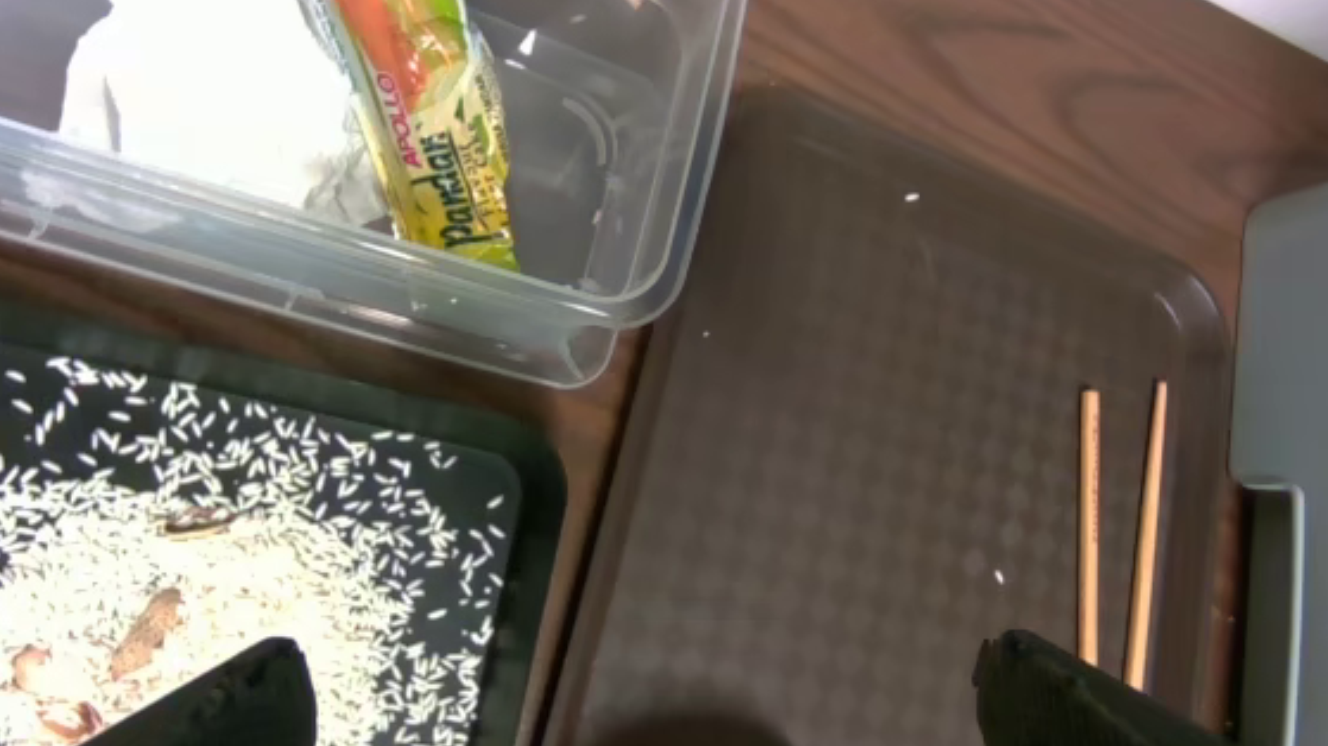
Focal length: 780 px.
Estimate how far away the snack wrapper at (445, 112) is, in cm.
27.1
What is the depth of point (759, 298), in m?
0.338
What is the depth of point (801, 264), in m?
0.346
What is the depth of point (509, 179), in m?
0.312
